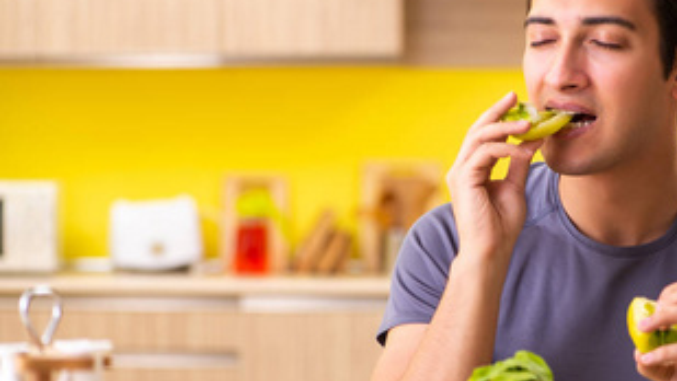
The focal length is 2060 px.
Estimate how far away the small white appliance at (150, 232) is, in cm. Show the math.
Opposite edges: (109, 232), (201, 232)
True size ~ 24.3 cm
Size in pixels = 201 - 109 = 92 px
Depth = focal length * true size / size in pixels = 2060 * 24.3 / 92 = 544.1 cm
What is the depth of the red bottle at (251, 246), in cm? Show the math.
Opposite edges: (251, 218), (251, 275)
True size ~ 14.9 cm
Size in pixels = 275 - 218 = 57 px
Depth = focal length * true size / size in pixels = 2060 * 14.9 / 57 = 538.5 cm
